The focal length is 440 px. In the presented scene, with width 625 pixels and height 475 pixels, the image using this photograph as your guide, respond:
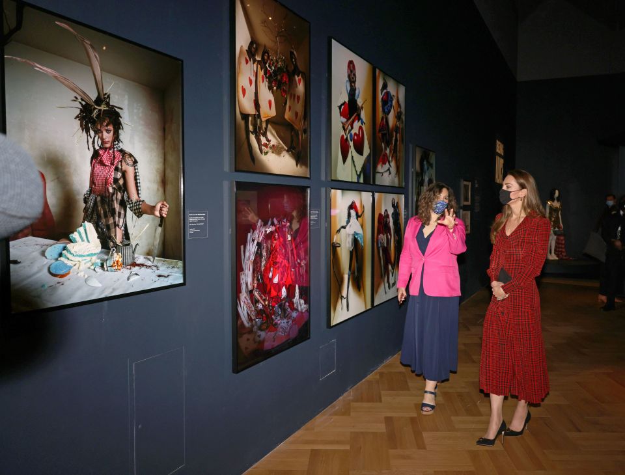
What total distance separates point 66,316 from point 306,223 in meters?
1.85

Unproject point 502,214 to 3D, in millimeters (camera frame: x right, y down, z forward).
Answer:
(1339, -163, 3129)

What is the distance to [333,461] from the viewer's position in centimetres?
293

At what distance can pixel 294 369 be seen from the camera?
323cm

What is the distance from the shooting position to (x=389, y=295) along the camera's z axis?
4.86 m

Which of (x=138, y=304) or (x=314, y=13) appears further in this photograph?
(x=314, y=13)

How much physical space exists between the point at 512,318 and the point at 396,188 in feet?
7.46

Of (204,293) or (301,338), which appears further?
(301,338)

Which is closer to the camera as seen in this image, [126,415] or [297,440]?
[126,415]

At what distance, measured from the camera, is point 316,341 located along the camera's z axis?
3488mm

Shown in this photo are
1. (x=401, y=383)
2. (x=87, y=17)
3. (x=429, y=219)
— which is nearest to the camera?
(x=87, y=17)

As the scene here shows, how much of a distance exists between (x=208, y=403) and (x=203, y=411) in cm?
5

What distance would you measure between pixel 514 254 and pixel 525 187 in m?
0.45

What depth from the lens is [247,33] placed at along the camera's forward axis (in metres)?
2.60

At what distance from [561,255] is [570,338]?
6.38 metres

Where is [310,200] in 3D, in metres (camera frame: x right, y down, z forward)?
(-0.02, -0.27, 3.31)

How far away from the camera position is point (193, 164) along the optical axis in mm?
2277

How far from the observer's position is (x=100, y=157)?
178cm

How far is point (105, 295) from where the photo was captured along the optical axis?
1.83 metres

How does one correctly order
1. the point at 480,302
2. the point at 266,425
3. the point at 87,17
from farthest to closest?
the point at 480,302, the point at 266,425, the point at 87,17

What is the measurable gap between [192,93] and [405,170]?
3384mm

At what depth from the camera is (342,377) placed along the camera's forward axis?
392 cm

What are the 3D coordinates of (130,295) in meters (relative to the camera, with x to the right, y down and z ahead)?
(-0.80, 0.25, 1.95)
